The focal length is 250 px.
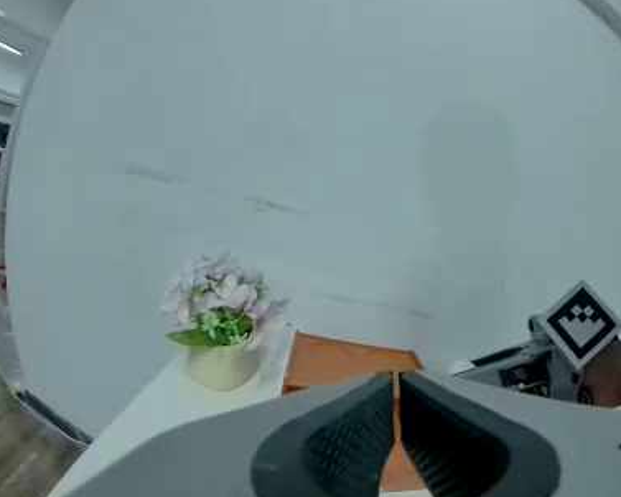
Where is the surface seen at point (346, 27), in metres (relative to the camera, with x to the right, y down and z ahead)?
(0.046, -0.499, 0.457)

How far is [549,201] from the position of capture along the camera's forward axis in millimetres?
436

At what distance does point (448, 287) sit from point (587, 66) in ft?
2.829

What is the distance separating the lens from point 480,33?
0.409 metres

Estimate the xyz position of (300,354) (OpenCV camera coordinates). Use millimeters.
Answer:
(-22, 176, 407)

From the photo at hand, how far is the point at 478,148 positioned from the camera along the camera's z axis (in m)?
0.451

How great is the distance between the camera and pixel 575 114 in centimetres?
38.8

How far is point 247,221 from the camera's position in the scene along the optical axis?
533 millimetres

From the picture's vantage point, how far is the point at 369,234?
0.506m

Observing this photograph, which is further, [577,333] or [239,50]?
[239,50]

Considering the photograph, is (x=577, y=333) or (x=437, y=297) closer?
(x=577, y=333)

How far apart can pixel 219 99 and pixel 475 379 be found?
0.669 meters

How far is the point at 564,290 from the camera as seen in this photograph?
17.77 inches

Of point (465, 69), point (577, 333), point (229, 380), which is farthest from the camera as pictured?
point (465, 69)

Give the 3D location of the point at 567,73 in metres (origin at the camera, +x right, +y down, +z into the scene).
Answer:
(0.686, -0.538, 0.374)

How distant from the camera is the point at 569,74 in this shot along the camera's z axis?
374 millimetres

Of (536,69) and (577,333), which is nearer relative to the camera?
(577,333)

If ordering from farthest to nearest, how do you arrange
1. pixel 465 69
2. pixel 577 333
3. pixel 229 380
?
1. pixel 465 69
2. pixel 229 380
3. pixel 577 333

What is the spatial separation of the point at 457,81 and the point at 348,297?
556 millimetres

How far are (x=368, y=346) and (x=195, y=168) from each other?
0.517 metres

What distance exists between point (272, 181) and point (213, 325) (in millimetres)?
302

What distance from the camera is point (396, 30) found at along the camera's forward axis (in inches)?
17.40

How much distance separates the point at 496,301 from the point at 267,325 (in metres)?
0.525
